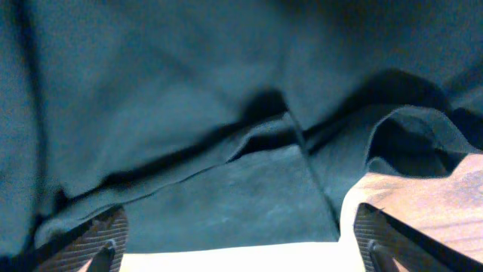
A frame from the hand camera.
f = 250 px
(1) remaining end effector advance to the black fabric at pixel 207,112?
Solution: It's 8.7 cm.
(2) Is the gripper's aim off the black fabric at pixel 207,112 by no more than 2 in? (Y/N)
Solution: Y
